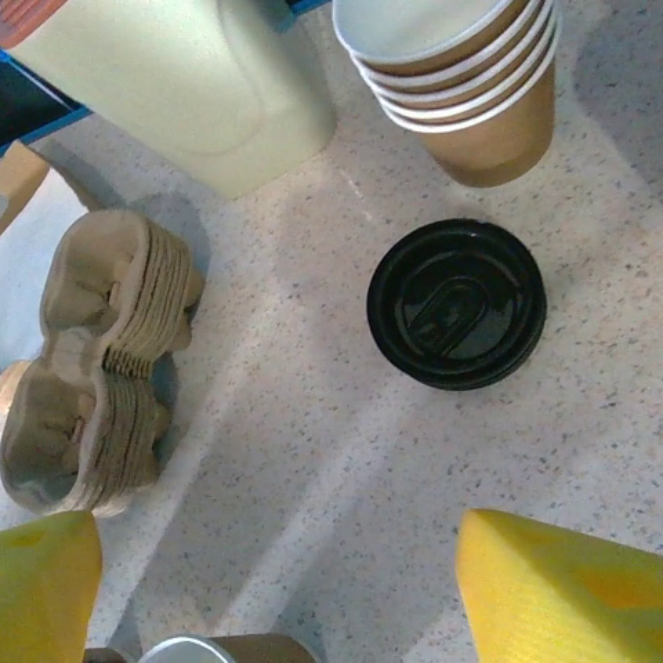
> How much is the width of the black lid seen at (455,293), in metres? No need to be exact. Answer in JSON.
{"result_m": 0.09}
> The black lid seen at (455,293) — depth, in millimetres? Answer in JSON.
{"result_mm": 298}
